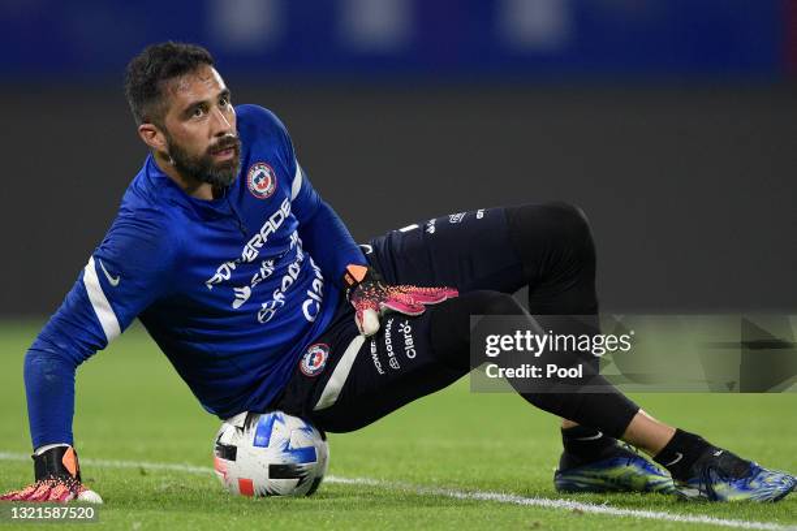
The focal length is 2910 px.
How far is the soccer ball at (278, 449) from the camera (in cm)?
969.5
